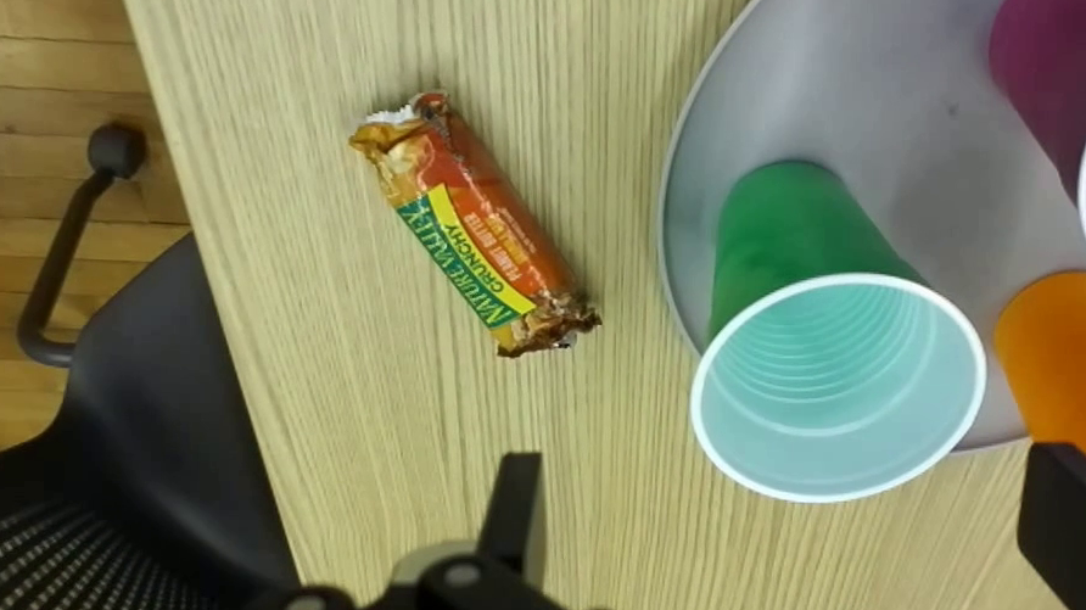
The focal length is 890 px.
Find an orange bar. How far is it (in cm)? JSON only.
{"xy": [475, 229], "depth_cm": 34.7}
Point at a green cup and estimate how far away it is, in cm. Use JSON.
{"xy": [839, 346], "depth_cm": 34.0}
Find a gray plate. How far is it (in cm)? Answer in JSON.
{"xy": [865, 76], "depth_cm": 33.8}
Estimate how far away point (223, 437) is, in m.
0.834
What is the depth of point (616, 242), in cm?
38.5
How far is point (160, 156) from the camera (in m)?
1.130
